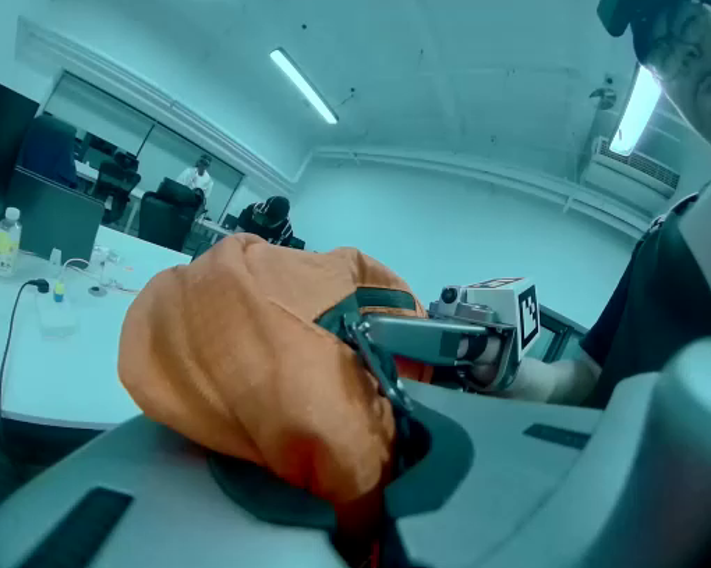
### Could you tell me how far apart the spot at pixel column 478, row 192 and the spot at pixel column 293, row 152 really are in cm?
Straight line: 301 centimeters.

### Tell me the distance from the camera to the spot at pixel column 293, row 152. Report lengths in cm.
Somewhere near 317 centimeters.

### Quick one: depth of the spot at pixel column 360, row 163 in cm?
The camera is 299 centimeters from the spot at pixel column 360, row 163.

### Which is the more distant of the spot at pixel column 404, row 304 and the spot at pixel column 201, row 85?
The spot at pixel column 201, row 85, by depth.

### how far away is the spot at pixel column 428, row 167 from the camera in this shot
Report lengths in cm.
Approximately 249 centimeters.

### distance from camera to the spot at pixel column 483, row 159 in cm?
Close to 214 centimeters.

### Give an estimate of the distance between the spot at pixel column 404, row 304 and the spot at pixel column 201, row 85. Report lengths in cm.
Somewhere around 363 centimeters.

